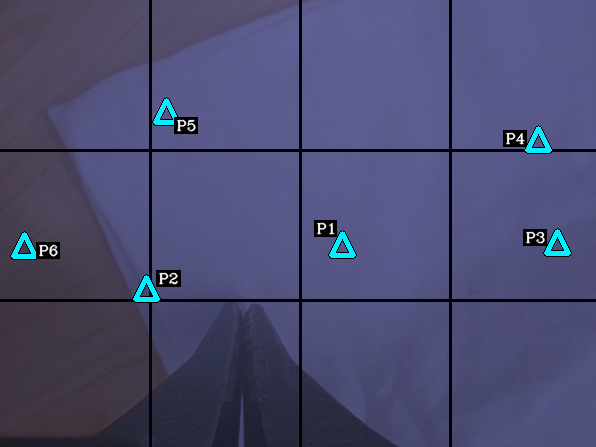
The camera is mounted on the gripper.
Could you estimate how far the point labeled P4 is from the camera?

161 millimetres

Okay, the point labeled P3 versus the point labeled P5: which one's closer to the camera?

The point labeled P5

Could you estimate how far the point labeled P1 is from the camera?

156 millimetres

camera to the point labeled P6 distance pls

141 millimetres

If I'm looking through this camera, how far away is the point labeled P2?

148 millimetres

